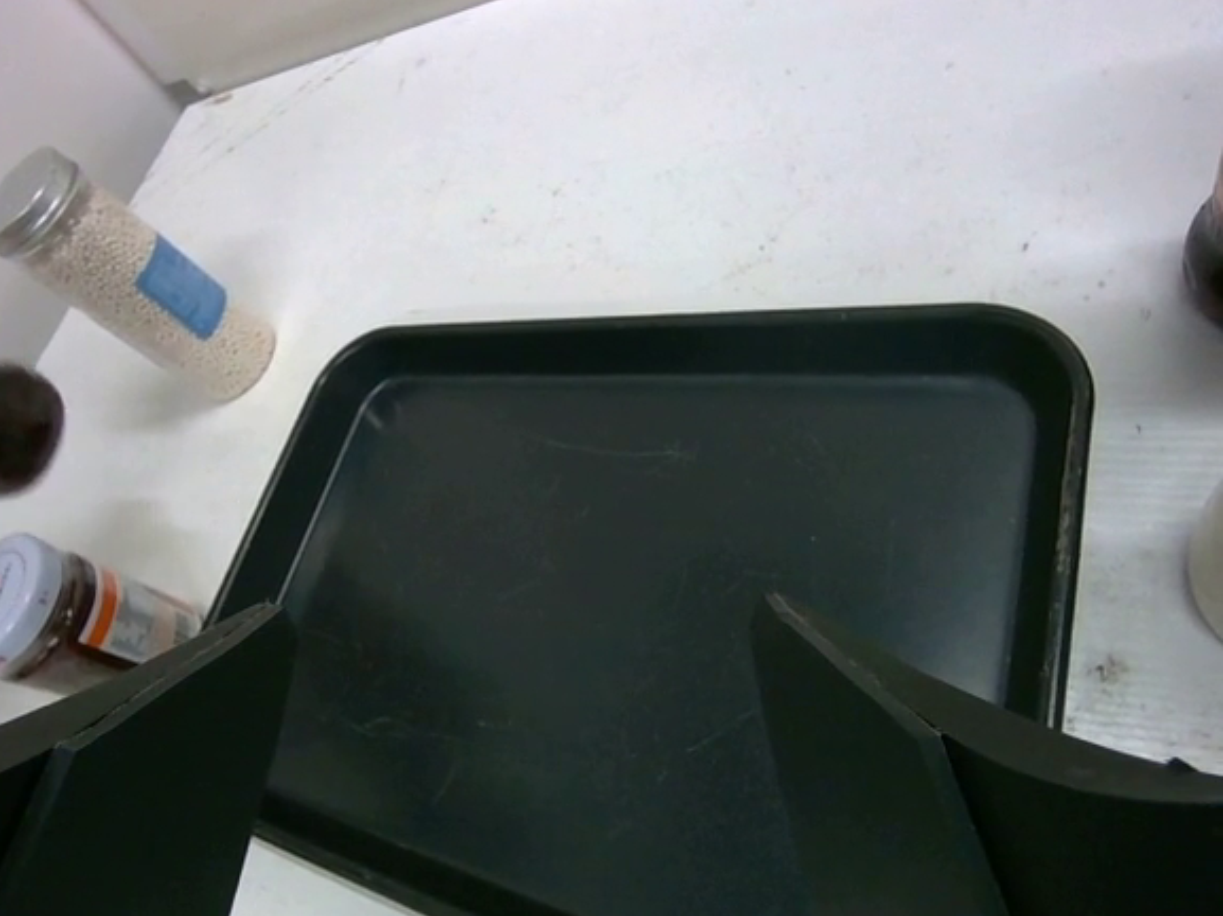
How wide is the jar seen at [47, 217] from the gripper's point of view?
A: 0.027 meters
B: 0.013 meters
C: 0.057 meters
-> C: 0.057 meters
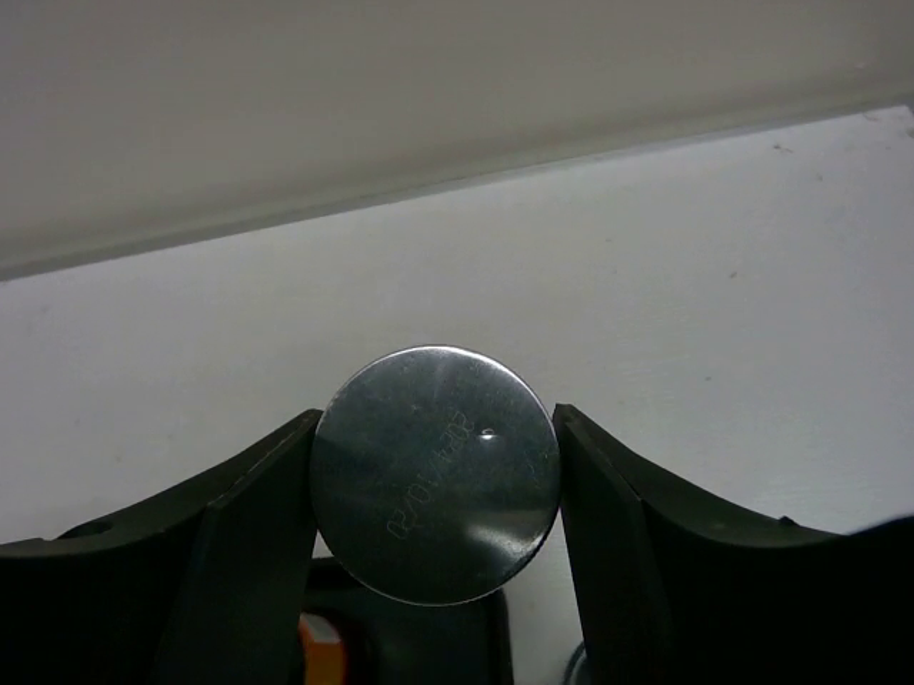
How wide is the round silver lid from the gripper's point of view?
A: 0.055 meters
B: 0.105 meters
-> A: 0.055 meters
